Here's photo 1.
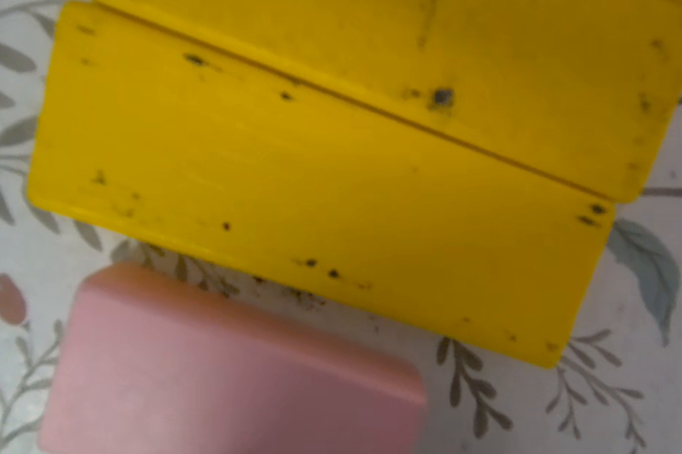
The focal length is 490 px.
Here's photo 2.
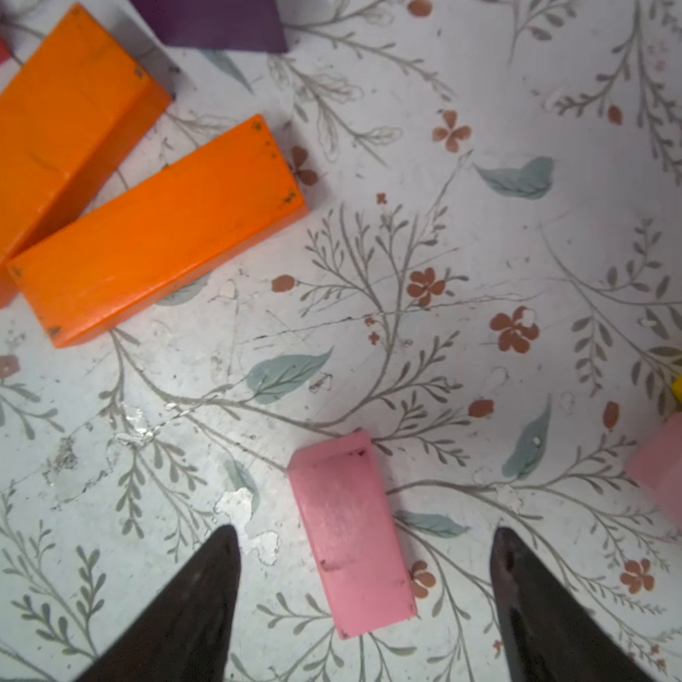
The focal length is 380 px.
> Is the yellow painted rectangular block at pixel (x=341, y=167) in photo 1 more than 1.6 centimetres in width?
yes
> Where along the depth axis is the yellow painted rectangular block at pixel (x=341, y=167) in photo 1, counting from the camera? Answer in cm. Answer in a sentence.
Its depth is about 7.7 centimetres.
